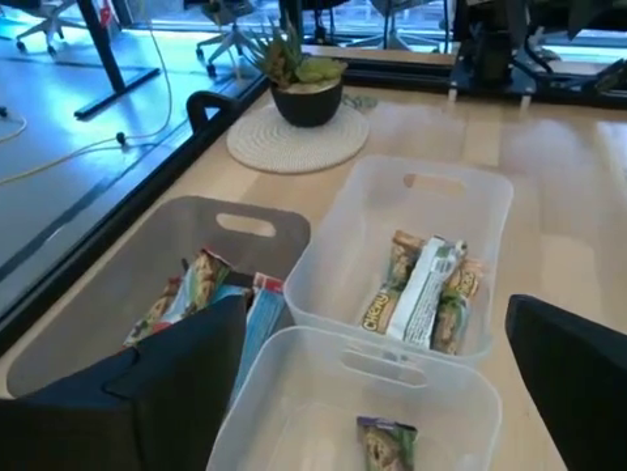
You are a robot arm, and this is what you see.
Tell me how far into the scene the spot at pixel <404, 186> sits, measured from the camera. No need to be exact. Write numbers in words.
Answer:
sixteen inches
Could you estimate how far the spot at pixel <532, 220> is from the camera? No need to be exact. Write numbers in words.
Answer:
seventeen inches
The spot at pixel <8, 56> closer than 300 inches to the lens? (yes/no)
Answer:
yes
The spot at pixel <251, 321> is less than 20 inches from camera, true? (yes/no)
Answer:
yes
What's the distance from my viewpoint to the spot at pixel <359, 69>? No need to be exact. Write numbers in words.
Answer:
twenty-nine inches
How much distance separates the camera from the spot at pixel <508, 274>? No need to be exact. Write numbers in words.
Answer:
fifteen inches
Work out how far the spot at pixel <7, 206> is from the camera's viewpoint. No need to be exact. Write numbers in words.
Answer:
eighty-four inches
